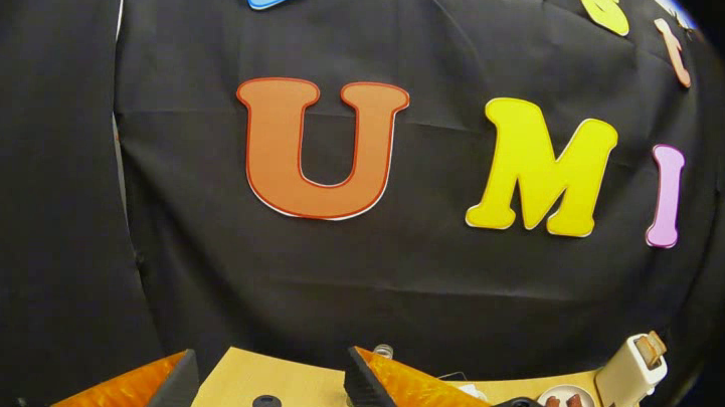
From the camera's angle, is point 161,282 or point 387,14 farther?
point 161,282

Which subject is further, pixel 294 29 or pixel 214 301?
pixel 214 301

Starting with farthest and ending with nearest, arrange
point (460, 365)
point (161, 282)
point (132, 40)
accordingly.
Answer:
point (460, 365), point (161, 282), point (132, 40)

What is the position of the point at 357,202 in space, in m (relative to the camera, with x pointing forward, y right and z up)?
(0.579, -0.009, 0.002)

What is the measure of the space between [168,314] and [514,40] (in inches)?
39.14

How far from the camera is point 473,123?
21.52 inches

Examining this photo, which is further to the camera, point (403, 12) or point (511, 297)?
point (511, 297)

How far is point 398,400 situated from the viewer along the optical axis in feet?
0.314

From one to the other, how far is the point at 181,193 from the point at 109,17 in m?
0.470

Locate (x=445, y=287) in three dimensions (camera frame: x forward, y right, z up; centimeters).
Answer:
(60.8, 17.3, -18.5)

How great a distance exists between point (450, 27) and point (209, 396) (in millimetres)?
870

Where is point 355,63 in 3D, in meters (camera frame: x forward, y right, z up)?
(0.528, 0.000, 0.283)

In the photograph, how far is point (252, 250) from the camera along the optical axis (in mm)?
580

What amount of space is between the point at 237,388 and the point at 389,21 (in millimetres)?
814

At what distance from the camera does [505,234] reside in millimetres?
594

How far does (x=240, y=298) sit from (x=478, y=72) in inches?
26.78

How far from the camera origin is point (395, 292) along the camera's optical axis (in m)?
0.607

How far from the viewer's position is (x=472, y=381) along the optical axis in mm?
661

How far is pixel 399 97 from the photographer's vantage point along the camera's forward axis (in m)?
0.542

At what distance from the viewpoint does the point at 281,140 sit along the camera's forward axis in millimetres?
552

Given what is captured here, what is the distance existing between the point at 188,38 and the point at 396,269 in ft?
2.155

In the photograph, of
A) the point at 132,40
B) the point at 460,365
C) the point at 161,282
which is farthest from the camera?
the point at 460,365

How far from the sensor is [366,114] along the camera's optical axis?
54.8 cm
